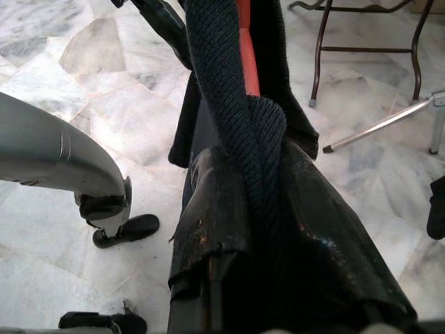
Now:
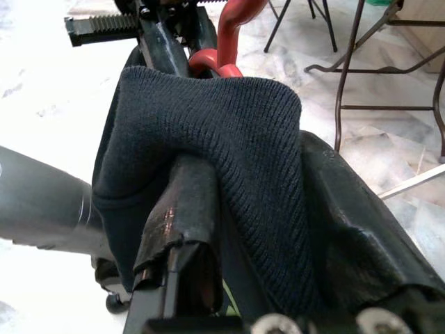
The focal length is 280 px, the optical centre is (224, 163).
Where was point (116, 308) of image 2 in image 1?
[102, 243]
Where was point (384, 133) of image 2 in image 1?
[361, 76]
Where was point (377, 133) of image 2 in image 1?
[355, 76]
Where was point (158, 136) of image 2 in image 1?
moved
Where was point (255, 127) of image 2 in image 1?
moved
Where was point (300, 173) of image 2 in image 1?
on the gripper
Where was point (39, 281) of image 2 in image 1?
[26, 222]
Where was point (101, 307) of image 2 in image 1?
[89, 243]
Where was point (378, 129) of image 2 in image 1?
[356, 72]
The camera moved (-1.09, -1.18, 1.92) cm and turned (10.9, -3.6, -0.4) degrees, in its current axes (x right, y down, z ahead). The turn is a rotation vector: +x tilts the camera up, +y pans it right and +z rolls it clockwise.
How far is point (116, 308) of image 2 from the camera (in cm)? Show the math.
In image 1: (102, 243)
Lens distortion: small
With the camera's turn undone = (102, 243) rotated by (-10.9, 3.6, 0.4) degrees = (113, 301)
Shift in y = 301 − 308 = -7 px, too small to triangulate
Estimated depth ≈ 75.9 cm
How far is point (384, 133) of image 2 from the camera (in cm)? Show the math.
In image 1: (361, 76)
Lens distortion: small
With the camera's turn undone = (361, 76) rotated by (-10.9, 3.6, 0.4) degrees = (378, 131)
Shift in x = 378 − 384 = -6 px, too small to triangulate
Estimated depth ≈ 117.2 cm
